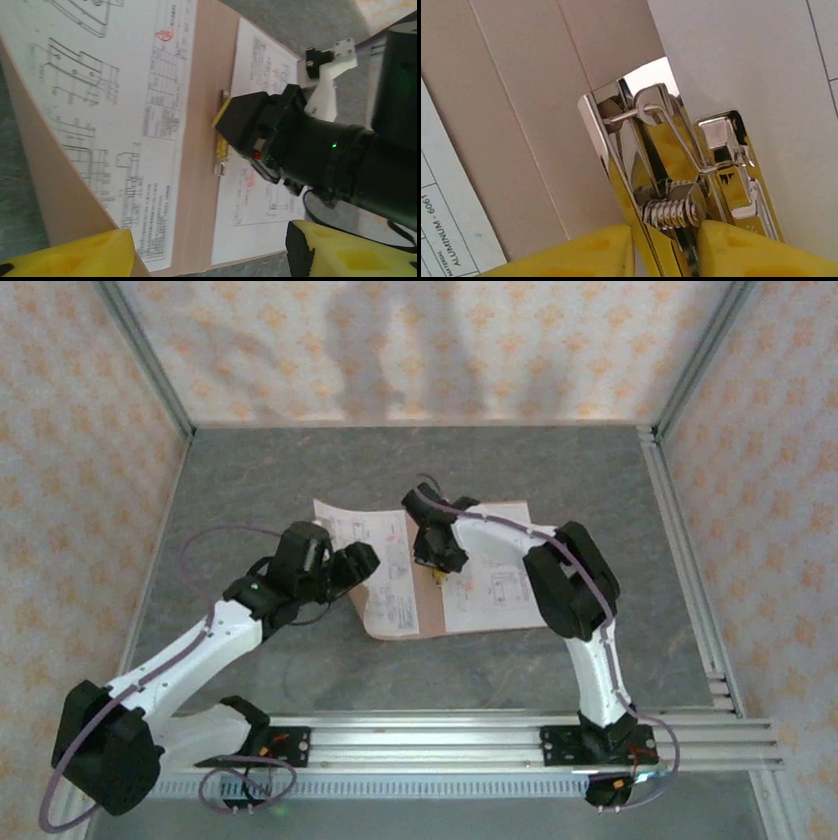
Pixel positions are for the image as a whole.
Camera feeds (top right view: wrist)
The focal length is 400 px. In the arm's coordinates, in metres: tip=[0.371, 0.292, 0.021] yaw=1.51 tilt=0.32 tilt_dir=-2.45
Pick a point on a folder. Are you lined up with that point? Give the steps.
Folder: pixel (491, 2)
Spot straight below the gripper: (669, 240)
Error right in the image ≈ -0.041 m
Error up in the image ≈ 0.055 m
Image right, in the arm's axes = (cos(yaw), sin(yaw)) = (cos(1.51), sin(1.51)) = (0.061, 0.998)
Image up, in the arm's axes = (-sin(yaw), cos(yaw)) = (-0.998, 0.061)
Move = error right · image right + error up · image up = -0.041 · (0.061, 0.998) + 0.055 · (-0.998, 0.061) = (-0.057, -0.038) m
New position = tip + move = (0.371, 0.292) + (-0.057, -0.038) = (0.314, 0.254) m
Distance to move = √((-0.057)² + (-0.038)²) = 0.069 m
Lined up (within 0.02 m)? 0.069 ≥ 0.02, so no
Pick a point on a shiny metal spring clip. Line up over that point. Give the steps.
Shiny metal spring clip: pixel (674, 166)
Spot straight below the gripper: (669, 240)
Error right in the image ≈ 0.001 m
Error up in the image ≈ 0.018 m
Image right, in the arm's axes = (cos(yaw), sin(yaw)) = (cos(1.51), sin(1.51)) = (0.061, 0.998)
Image up, in the arm's axes = (-sin(yaw), cos(yaw)) = (-0.998, 0.061)
Move = error right · image right + error up · image up = 0.001 · (0.061, 0.998) + 0.018 · (-0.998, 0.061) = (-0.018, 0.002) m
New position = tip + move = (0.371, 0.292) + (-0.018, 0.002) = (0.353, 0.294) m
Distance to move = √((-0.018)² + 0.002²) = 0.018 m
Lined up to begin with (within 0.02 m)? 0.018 < 0.02, so yes
